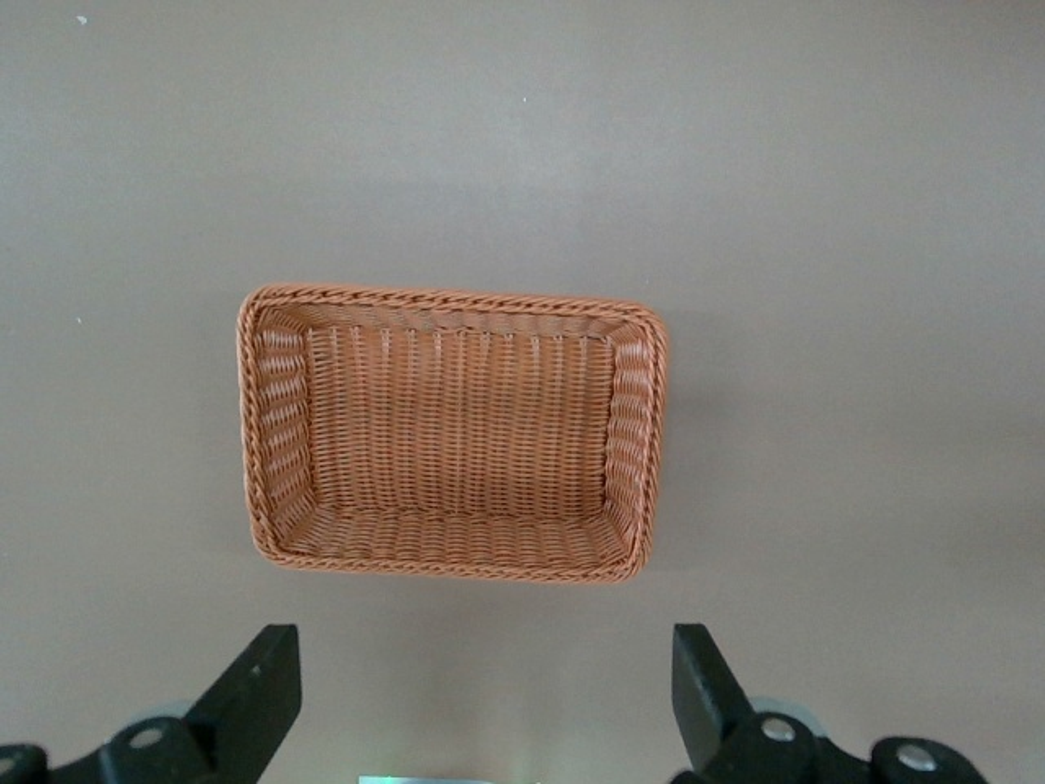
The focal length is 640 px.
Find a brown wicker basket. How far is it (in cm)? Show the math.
Pixel: (462, 433)
Edges: (243, 423), (659, 444)
Size in the image = √((659 - 243)² + (444 - 423)²) = 417 px
Real size ≈ 34.4 cm
Depth = focal length × real size / size in the image = 640 × 34.4 / 417 = 52.8 cm
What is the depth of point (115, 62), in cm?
51.2
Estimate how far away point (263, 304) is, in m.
0.50
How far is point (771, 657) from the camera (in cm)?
63.5
